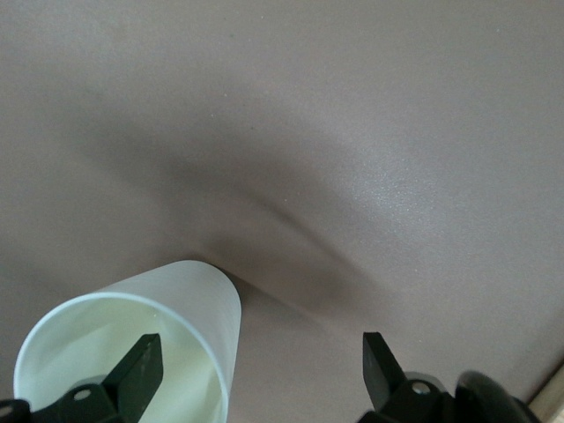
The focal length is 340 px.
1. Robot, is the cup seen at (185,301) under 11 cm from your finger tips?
yes
